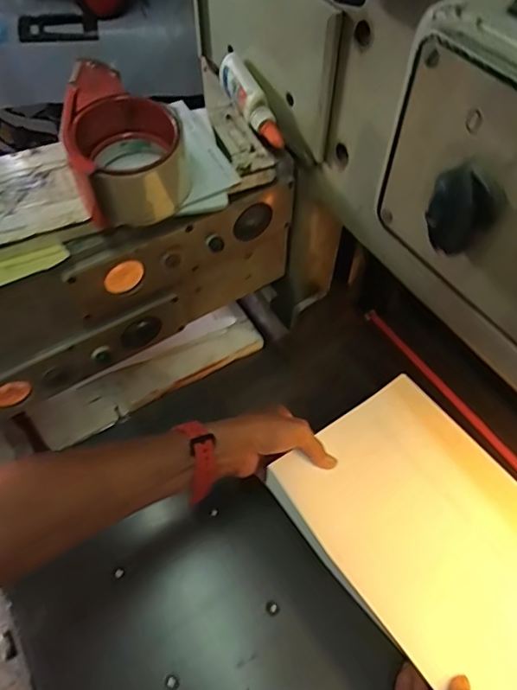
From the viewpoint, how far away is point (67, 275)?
0.419 m

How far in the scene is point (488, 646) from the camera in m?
0.499

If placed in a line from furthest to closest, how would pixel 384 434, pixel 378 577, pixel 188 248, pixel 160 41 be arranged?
pixel 160 41, pixel 384 434, pixel 378 577, pixel 188 248

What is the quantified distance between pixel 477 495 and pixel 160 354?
42.2 centimetres

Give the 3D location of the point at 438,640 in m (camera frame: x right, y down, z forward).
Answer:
(0.175, 0.286, 0.496)

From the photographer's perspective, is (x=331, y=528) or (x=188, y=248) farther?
(x=331, y=528)

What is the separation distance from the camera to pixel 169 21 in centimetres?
89.2

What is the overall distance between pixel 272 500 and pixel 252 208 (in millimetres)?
309

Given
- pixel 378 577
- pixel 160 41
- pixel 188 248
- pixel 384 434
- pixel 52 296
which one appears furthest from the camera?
pixel 160 41

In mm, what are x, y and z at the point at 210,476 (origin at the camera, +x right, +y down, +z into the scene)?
(-45, 123, 478)

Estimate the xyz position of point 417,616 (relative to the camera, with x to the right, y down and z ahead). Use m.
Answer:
(0.158, 0.270, 0.509)

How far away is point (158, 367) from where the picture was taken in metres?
0.657

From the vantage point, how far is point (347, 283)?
740 mm

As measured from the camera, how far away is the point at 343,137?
416mm

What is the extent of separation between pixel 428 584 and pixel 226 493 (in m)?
0.233

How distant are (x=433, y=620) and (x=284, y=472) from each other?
20.5cm

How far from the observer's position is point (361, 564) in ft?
1.736

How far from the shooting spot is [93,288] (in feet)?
1.465

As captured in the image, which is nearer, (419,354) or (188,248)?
(188,248)

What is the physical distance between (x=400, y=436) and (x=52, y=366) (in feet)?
1.297

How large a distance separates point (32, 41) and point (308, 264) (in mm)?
703

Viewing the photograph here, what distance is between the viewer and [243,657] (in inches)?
19.55

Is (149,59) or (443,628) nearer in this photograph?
(443,628)
